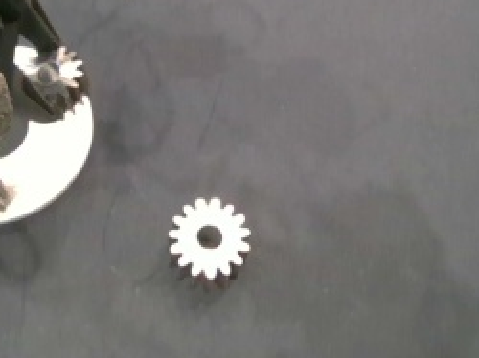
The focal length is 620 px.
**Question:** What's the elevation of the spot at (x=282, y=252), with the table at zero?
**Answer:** ~0.0 cm.

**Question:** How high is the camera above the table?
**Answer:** ~39.7 cm.

